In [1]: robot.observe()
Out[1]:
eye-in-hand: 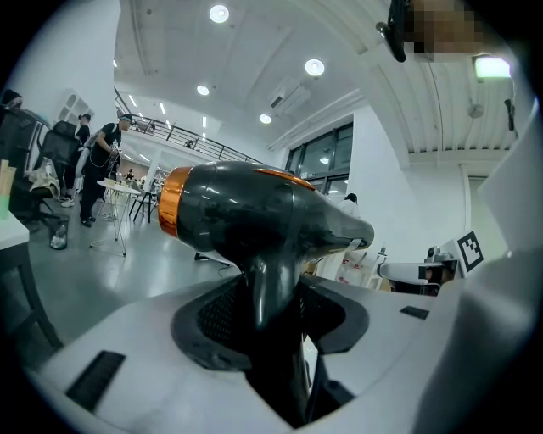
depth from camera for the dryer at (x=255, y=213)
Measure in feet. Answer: 0.3 feet
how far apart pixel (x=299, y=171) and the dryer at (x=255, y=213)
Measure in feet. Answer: 17.9 feet
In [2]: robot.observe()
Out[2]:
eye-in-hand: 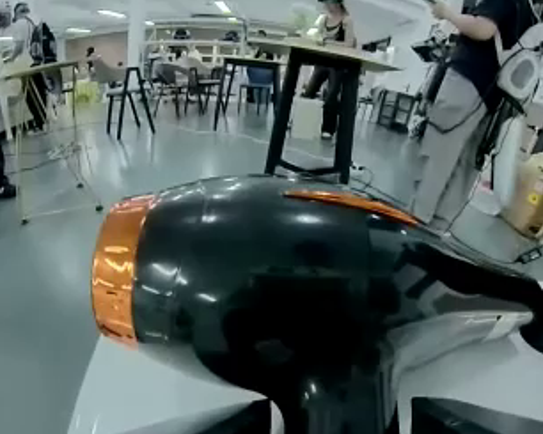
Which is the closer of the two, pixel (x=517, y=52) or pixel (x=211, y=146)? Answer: pixel (x=517, y=52)
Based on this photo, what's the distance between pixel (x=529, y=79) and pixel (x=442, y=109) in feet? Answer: 1.2 feet
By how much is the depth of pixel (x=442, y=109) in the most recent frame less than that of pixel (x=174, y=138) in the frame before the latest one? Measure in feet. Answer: 10.9 feet
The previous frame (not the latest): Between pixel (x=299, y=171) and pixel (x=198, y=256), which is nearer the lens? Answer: pixel (x=198, y=256)
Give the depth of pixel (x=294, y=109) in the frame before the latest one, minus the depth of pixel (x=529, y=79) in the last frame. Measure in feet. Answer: 11.2 feet
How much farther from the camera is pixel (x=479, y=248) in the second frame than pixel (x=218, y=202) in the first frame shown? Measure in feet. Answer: 3.6 feet
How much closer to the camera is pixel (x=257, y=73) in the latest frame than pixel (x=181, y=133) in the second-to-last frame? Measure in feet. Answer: 2.7 feet
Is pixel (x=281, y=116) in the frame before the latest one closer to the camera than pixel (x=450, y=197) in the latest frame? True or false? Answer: false
